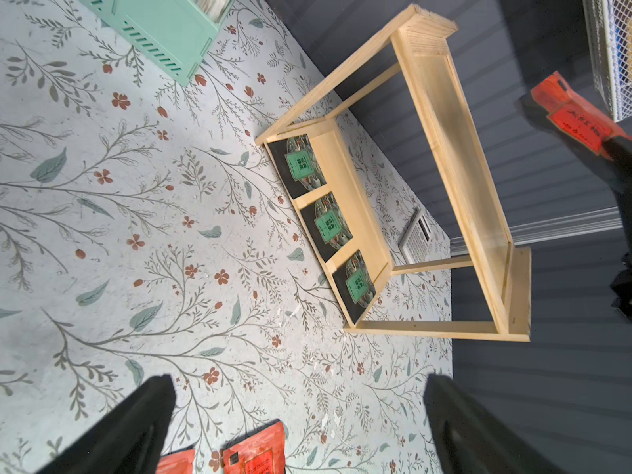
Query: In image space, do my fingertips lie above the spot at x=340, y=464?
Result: Yes
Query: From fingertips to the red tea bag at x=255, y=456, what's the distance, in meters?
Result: About 0.258 meters
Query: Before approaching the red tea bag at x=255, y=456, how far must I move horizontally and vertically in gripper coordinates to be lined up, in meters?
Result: Left: 0.043 meters; down: 0.237 meters
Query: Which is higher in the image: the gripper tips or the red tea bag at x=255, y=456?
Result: The gripper tips
